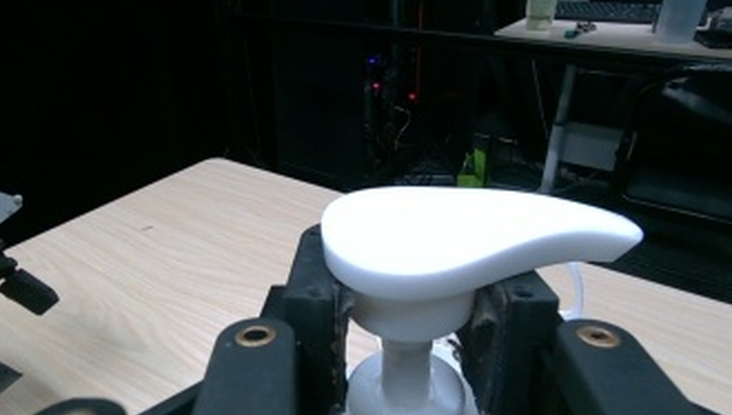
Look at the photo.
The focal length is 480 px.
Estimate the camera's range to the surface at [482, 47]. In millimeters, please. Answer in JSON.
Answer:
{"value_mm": 1137}
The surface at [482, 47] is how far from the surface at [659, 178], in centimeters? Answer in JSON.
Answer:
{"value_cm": 54.8}
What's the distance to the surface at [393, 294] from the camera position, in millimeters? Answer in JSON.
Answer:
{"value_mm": 79}
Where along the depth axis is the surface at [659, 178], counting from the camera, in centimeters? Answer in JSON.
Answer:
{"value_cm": 119.9}
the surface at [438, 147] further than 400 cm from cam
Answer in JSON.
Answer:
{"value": false}
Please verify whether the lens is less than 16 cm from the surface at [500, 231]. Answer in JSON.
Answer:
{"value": true}
